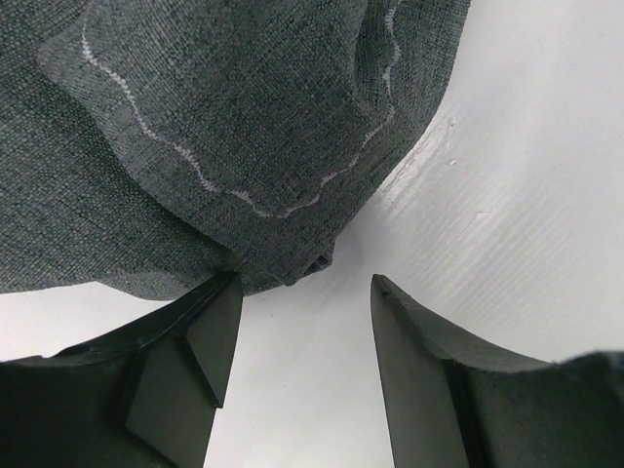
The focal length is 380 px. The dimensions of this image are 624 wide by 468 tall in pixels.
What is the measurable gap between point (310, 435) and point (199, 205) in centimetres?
16.6

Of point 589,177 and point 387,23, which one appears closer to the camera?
point 387,23

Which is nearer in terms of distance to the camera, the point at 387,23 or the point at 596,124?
the point at 387,23

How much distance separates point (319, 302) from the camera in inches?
6.82

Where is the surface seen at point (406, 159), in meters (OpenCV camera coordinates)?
(0.035, -0.030, 0.142)

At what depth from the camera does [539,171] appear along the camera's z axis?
14.5cm

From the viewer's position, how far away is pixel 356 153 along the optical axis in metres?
0.12

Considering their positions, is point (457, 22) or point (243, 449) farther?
point (243, 449)

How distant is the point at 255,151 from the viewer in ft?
0.37

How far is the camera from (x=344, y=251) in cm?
16.0

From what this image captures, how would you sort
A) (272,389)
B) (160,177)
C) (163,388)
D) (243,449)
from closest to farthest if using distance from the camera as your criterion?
1. (163,388)
2. (160,177)
3. (272,389)
4. (243,449)

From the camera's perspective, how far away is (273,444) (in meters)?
0.22

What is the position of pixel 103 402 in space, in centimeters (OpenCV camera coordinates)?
(-3.1, 2.5, 5.7)

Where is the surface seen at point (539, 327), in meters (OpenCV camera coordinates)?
(0.112, 0.044, 0.185)

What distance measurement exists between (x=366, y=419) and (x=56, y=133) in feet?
0.66

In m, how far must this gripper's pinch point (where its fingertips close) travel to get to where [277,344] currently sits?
0.05

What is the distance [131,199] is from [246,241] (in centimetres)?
3.7

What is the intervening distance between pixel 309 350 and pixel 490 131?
12.6 cm

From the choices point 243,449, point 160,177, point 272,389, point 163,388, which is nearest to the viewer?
point 163,388

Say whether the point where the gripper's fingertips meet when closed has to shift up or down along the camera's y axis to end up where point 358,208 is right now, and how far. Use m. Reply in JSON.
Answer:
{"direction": "up", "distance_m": 0.028}

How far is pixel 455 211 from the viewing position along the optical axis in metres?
0.15

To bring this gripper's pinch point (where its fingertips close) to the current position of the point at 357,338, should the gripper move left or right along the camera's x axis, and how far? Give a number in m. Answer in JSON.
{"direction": "right", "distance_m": 0.026}

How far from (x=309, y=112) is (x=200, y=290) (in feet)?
0.21

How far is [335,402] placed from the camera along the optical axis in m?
0.21

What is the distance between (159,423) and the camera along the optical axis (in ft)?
0.25

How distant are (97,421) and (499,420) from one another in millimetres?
58

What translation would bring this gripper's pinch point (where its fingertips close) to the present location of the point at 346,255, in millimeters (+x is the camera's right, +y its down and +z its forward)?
(19, -9, 12)
